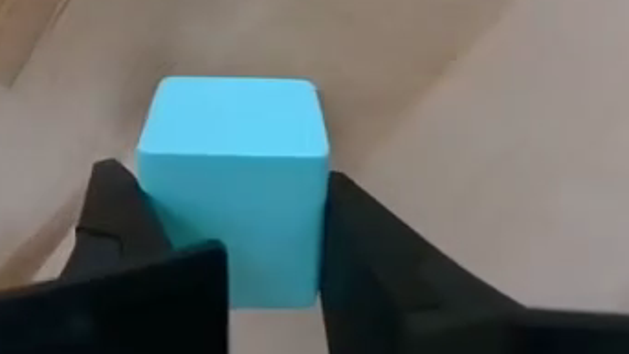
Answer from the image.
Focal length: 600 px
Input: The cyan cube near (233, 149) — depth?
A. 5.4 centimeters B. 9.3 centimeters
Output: B. 9.3 centimeters
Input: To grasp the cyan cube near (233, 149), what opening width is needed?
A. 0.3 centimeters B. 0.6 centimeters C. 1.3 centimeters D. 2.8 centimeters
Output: D. 2.8 centimeters
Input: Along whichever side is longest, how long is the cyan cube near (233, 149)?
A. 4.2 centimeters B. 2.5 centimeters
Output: A. 4.2 centimeters
